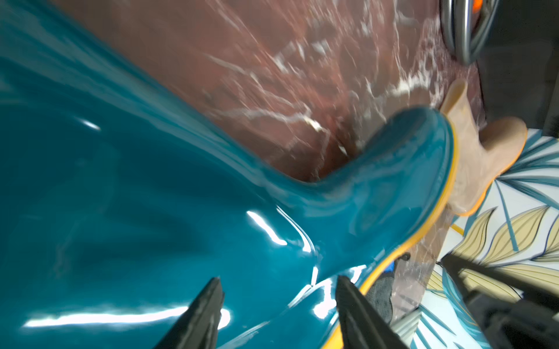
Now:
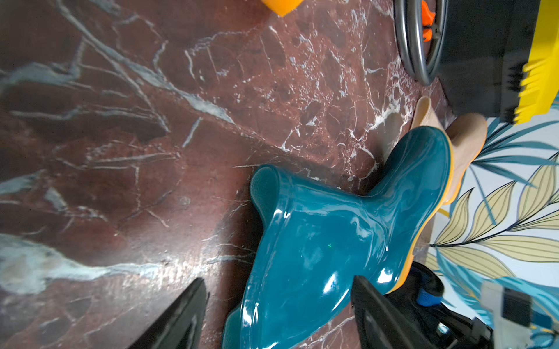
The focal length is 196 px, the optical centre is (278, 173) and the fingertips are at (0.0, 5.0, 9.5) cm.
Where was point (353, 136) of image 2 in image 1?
[370, 91]
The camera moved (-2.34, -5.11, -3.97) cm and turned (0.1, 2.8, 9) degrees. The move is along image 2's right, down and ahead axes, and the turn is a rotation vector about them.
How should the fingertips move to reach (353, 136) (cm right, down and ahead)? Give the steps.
Match in image 1: (370, 91)
Lens distortion: small
Without the rotation = (370, 91) rotated by (-0.1, -2.8, -9) degrees = (345, 81)
Disparity in y = 81 - 136 = -55 px
Pixels from centre = 81 - 173 = -92 px
Depth = (focal length * move down - pixels from centre * move ahead) / disparity = (196 * (-5.11) - (-92) * (-3.97)) / (-55) = (-1001.56 - 365.24) / (-55) = -1366.8 / (-55) = 24.9 cm
Right of the camera ~ 9.6 cm
Down from the camera ~ -4.4 cm
Offset = (right, down, depth) - fingertips = (9.6, -4.4, 24.9) - (0.0, 5.0, 9.5) = (9.6, -9.4, 15.4) cm
Would closing now pinch that exact spot? no
